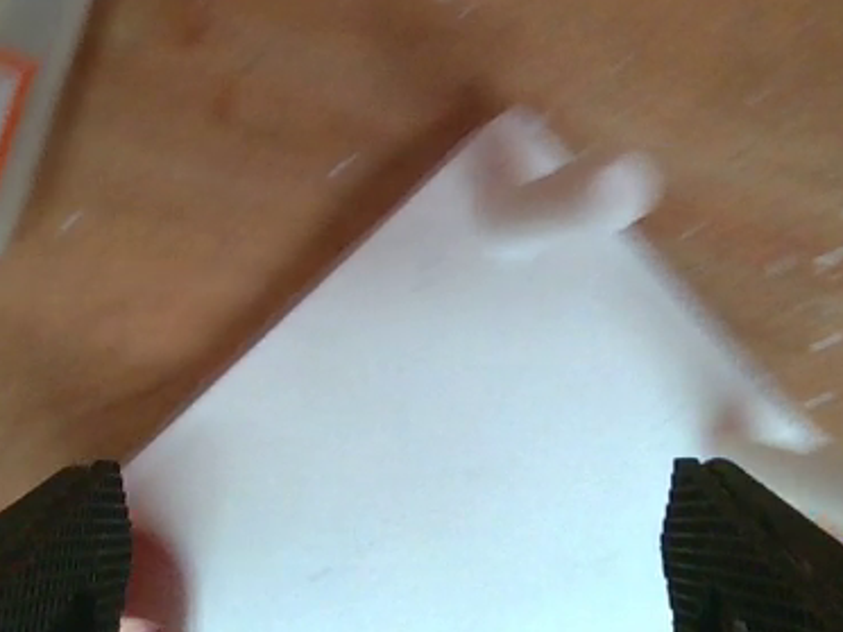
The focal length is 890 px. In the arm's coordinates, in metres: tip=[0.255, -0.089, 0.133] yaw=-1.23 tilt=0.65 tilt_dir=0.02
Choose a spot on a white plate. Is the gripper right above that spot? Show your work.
White plate: pixel (445, 411)
Going straight down, the gripper lands at: (292, 421)
Offset right in the image ≈ 0.035 m
Offset up in the image ≈ 0.002 m
Image right, in the arm's axes = (cos(yaw), sin(yaw)) = (cos(-1.23), sin(-1.23)) = (0.334, -0.942)
Image up, in the arm's axes = (-sin(yaw), cos(yaw)) = (0.942, 0.334)
Move = offset right × image right + offset up × image up = 0.035 × (0.334, -0.942) + 0.002 × (0.942, 0.334) = (0.014, -0.032) m
New position = tip + move = (0.255, -0.089) + (0.014, -0.032) = (0.269, -0.121) m
Length of the move = √(0.014² + (-0.032)²) = 0.035 m
Lined up (within 0.02 m)? 0.035 ≥ 0.02, so no
